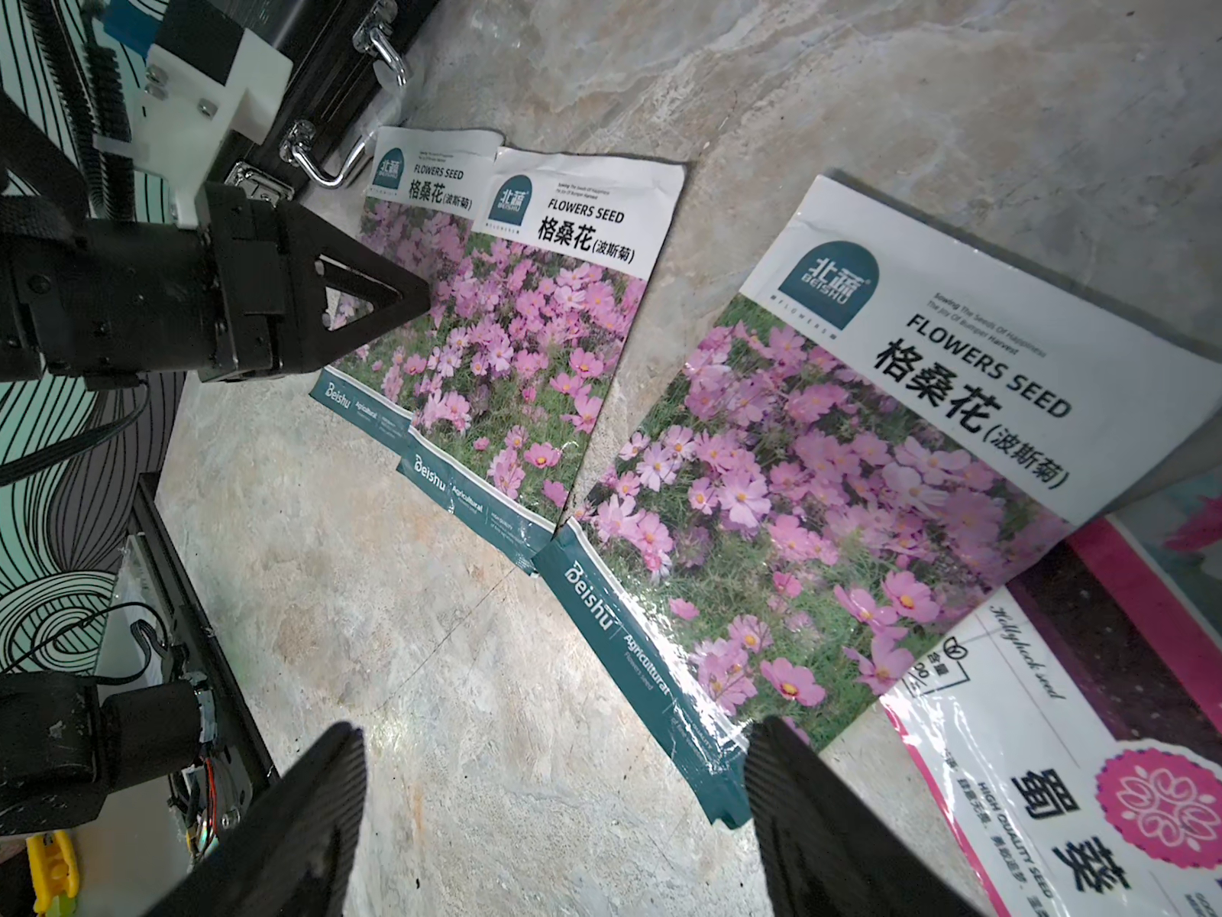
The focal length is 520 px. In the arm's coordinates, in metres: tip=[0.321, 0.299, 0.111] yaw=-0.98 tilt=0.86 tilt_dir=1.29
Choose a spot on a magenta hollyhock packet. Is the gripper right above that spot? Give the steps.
Magenta hollyhock packet: at (1104, 754)
Spot straight below the gripper: (717, 656)
Error right in the image ≈ 0.089 m
Error up in the image ≈ -0.011 m
Image right, in the arm's axes = (cos(yaw), sin(yaw)) = (cos(-0.98), sin(-0.98)) = (0.557, -0.830)
Image up, in the arm's axes = (-sin(yaw), cos(yaw)) = (0.830, 0.557)
Move = error right × image right + error up × image up = 0.089 × (0.557, -0.830) + (-0.011) × (0.830, 0.557) = (0.040, -0.080) m
Goal = tip + move = (0.321, 0.299) + (0.040, -0.080) = (0.361, 0.219) m
Length of the move = √(0.040² + (-0.080)²) = 0.089 m
Lined up (within 0.02 m)? 0.089 ≥ 0.02, so no
